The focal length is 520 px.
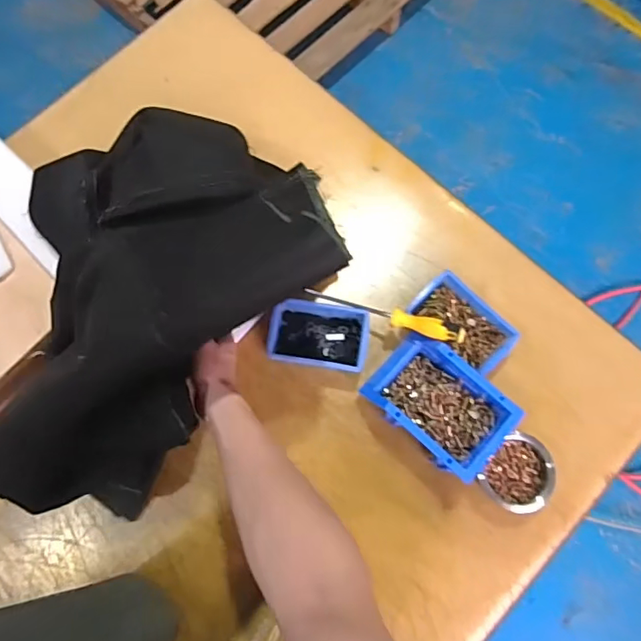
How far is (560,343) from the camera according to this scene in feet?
2.67

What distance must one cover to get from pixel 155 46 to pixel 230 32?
13.9 centimetres

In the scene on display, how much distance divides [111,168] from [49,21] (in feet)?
5.10

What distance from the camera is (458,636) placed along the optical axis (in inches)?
28.10

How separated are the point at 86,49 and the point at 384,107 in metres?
1.03

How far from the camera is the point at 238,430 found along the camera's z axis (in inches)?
21.60

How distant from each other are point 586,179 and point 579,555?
1068 millimetres

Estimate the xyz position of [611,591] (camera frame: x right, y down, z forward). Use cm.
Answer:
(74.3, 69.3, 136.8)

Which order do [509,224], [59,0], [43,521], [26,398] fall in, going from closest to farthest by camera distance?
1. [26,398]
2. [43,521]
3. [509,224]
4. [59,0]

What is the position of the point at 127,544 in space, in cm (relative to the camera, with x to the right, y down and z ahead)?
(-27.2, 31.5, 73.9)

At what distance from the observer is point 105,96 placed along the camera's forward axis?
91.4 cm

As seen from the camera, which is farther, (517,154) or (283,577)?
(517,154)

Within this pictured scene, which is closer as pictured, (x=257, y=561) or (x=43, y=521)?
(x=257, y=561)

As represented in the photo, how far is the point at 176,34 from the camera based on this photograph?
94.4cm

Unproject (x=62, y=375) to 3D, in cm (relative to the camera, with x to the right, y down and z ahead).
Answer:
(-26.7, 5.7, 53.8)

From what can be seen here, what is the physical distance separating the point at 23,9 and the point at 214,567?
1.99m

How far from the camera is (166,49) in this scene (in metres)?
0.94

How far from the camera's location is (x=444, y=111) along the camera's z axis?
162.8cm

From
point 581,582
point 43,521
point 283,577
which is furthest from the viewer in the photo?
point 581,582

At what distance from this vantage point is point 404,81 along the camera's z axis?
164.8 centimetres

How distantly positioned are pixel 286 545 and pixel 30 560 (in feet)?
1.56

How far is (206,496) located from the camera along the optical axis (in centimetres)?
74.1

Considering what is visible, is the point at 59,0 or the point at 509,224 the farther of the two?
the point at 59,0
